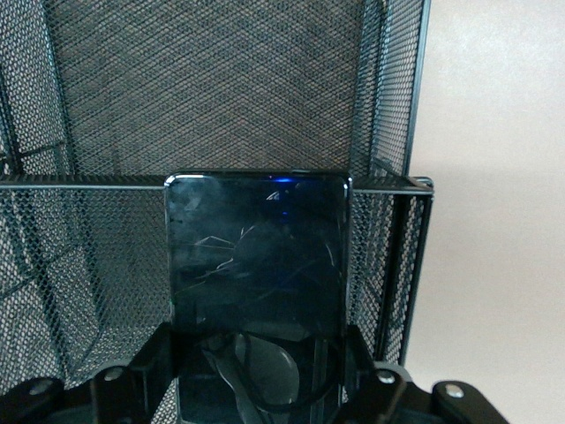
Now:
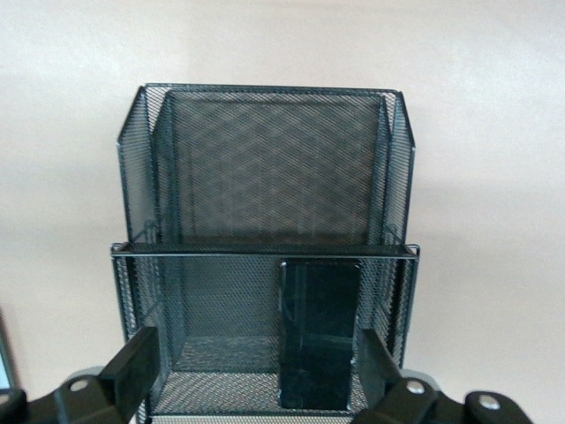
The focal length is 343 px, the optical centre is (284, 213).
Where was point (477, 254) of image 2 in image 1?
[496, 209]
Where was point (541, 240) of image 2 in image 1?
out of view
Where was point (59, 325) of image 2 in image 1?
out of view
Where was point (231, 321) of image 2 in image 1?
[162, 307]
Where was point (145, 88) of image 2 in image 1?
out of view
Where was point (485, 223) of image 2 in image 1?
[510, 166]
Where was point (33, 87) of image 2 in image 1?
out of view
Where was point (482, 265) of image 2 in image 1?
[502, 224]
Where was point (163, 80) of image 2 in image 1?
out of view
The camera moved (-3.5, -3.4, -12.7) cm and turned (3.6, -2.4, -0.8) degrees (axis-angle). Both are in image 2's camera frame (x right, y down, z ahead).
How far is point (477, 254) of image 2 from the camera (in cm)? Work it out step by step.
Same point in image 1: (496, 209)
Lens distortion: small
With the camera's turn undone = (496, 209) rotated by (-3.6, 2.4, 0.8) degrees = (517, 234)
Shift in x = 517 - 477 = 40 px
Pixels from centre = 517 - 284 = 233 px
Depth = (focal length × move right - pixels from centre × move ahead) / shift = (343 × (-3.5) - 233 × (-12.7)) / 40 = (-1200.5 - (-2959.1)) / 40 = 1758.6 / 40 = 44.0 cm
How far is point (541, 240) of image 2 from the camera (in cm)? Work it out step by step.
Same point in image 1: out of view, so can't triangulate
Depth by eye ≈ 43.4 cm
